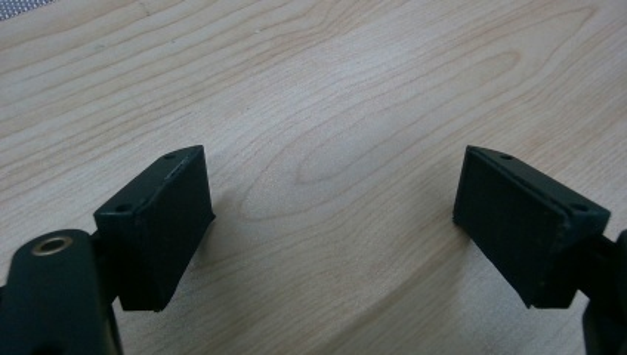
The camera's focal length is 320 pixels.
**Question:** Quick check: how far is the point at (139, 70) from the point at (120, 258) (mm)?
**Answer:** 91

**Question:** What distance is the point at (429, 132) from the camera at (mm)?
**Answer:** 115

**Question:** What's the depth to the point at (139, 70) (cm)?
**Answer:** 12.5

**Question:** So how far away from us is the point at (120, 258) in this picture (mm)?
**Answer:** 63

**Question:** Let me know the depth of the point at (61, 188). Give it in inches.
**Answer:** 4.1

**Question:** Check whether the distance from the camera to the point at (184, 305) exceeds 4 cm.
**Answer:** yes

